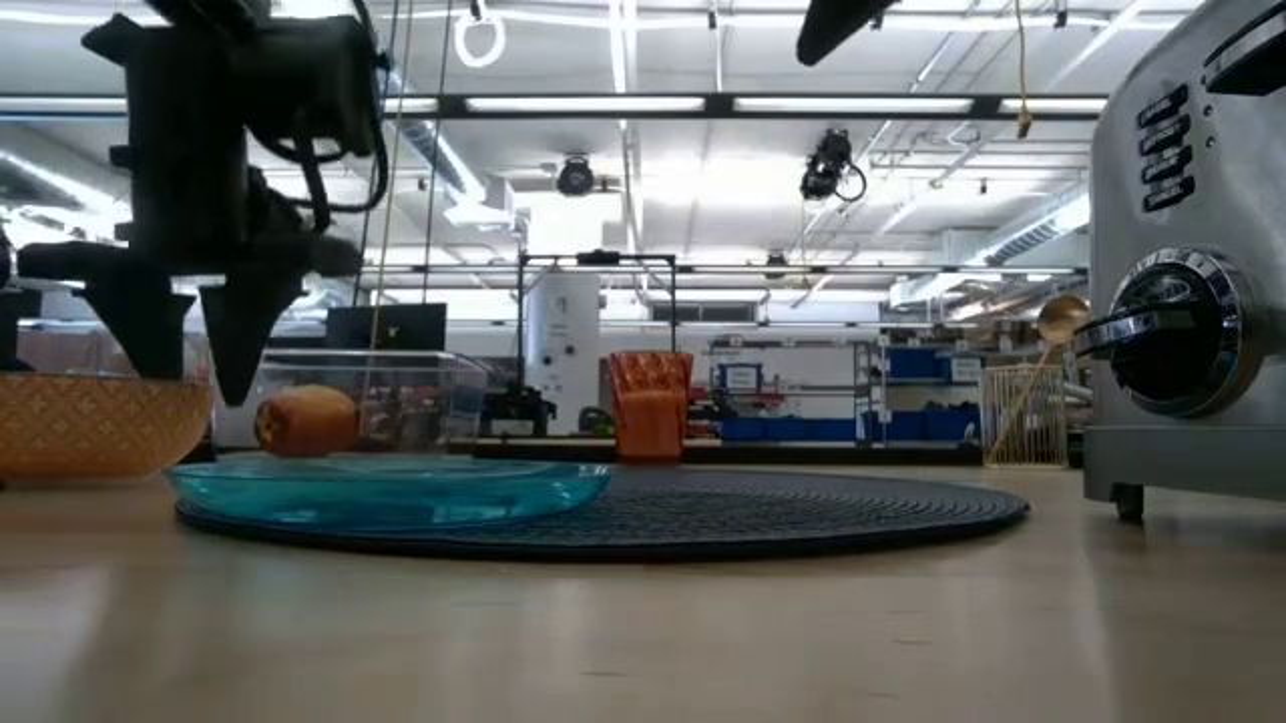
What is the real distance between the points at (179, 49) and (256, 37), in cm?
4.0
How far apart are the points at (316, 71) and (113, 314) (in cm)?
17.9
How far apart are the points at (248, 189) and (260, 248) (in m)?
0.075
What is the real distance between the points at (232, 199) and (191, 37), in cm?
9.6
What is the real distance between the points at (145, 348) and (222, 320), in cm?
6.4
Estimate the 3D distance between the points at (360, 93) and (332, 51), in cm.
3.0
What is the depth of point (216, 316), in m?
0.359
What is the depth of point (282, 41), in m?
0.357
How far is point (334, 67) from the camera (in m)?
0.351
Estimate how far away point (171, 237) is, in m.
0.357
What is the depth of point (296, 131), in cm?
37.3
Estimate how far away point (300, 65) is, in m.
0.351
